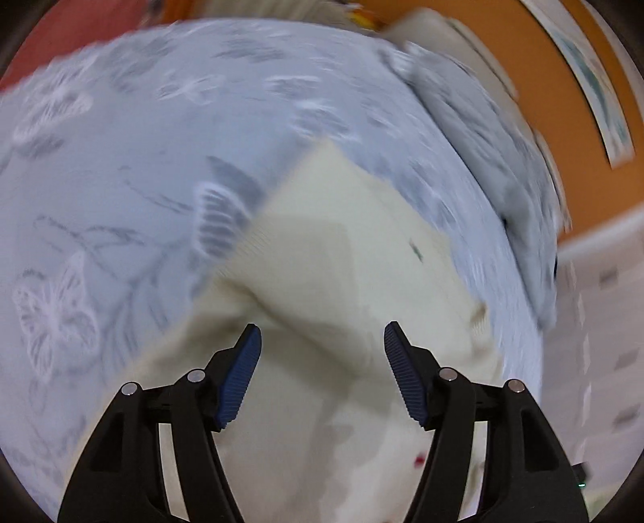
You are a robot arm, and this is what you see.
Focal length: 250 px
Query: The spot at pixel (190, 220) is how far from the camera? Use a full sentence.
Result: Looking through the camera, the spot at pixel (190, 220) is about 141 millimeters away.
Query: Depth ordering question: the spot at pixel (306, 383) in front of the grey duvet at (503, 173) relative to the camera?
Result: Yes.
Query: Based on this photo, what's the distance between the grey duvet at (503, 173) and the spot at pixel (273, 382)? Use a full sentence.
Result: A straight line from the grey duvet at (503, 173) to the spot at pixel (273, 382) would be 982 millimeters long.
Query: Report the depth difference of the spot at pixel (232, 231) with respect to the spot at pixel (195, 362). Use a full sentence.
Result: Compared with the spot at pixel (195, 362), the spot at pixel (232, 231) is farther from the lens by 39 millimeters.
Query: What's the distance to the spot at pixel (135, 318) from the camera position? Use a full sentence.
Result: The range from the camera to the spot at pixel (135, 318) is 105 millimeters.
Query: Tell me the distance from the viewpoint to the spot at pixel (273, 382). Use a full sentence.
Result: The depth at the spot at pixel (273, 382) is 141 millimeters.
